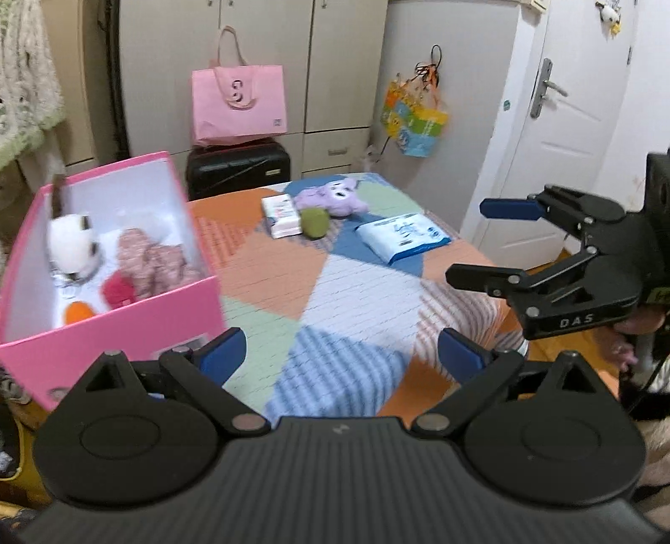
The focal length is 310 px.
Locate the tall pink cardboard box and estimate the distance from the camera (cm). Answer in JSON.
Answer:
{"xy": [124, 330], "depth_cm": 18.1}

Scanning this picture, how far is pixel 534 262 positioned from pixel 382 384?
156.1 cm

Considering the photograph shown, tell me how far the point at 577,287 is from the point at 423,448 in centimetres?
13.5

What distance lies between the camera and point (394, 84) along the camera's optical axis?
3.280 feet

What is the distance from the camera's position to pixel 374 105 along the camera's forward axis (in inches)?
50.63

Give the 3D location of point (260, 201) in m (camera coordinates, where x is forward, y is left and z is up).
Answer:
(0.493, 0.121, 0.115)

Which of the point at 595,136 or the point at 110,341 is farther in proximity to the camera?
the point at 595,136

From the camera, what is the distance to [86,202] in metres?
0.331

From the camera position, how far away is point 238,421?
0.061 metres

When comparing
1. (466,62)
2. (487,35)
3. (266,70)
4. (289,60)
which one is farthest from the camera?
(289,60)

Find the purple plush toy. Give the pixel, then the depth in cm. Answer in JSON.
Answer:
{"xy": [335, 195], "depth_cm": 45.7}

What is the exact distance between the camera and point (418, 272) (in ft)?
1.314

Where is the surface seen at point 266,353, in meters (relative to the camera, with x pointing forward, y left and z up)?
(0.291, 0.066, -0.078)

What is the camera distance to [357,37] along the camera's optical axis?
3.314 ft

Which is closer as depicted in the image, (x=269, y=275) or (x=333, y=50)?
(x=269, y=275)

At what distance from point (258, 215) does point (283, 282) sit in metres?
0.149

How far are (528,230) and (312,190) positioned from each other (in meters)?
1.176

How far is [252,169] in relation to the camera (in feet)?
3.134

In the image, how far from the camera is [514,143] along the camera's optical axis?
0.855m
